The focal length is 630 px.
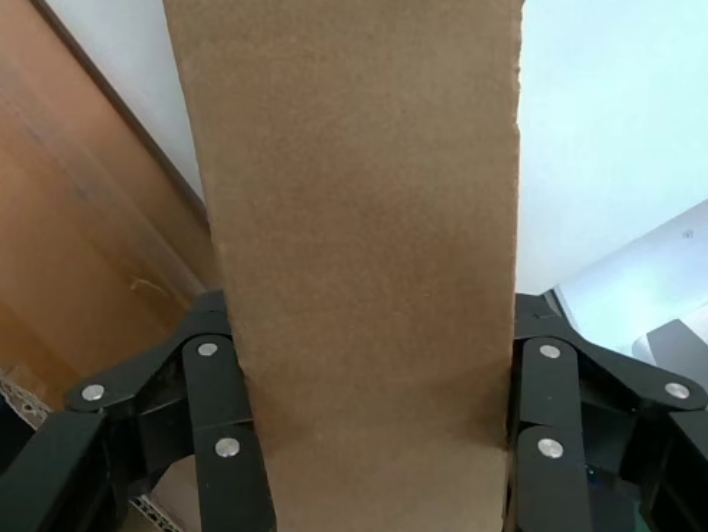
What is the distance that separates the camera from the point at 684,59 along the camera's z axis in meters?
0.357

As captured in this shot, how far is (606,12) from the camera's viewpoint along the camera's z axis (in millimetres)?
334

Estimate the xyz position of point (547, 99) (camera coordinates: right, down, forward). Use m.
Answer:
(0.109, -0.094, 0.358)

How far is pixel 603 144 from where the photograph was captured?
382mm

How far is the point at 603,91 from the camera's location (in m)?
0.361

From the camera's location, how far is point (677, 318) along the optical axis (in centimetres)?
97.5

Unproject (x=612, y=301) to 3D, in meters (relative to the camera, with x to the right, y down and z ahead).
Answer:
(0.373, 0.051, 0.931)

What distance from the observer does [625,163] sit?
1.283 feet

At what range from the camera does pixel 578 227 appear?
0.414 metres

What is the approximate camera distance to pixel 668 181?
0.404 metres

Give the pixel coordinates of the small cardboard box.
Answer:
(355, 194)
